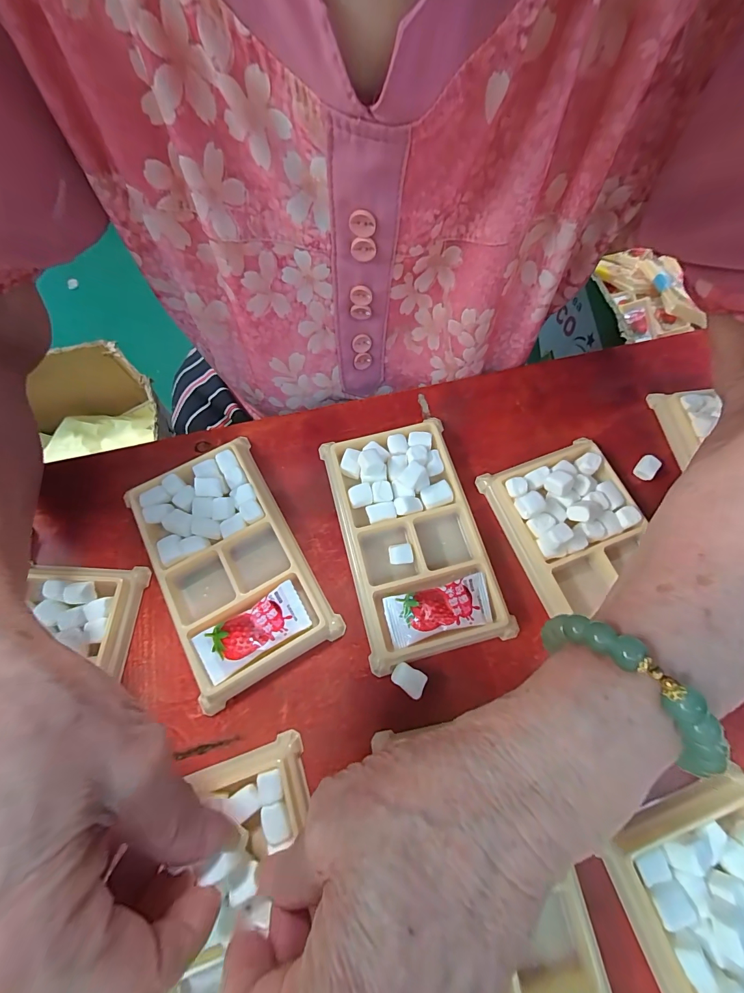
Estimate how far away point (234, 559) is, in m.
0.206
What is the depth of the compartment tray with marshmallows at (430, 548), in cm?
21.3
